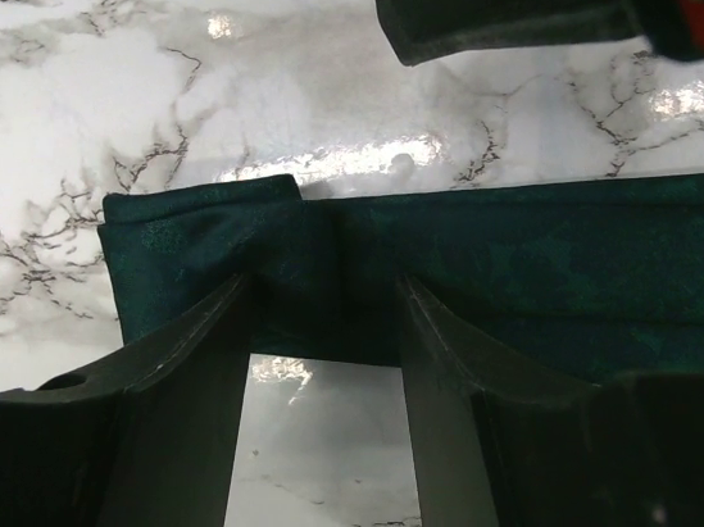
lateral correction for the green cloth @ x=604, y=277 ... Right.
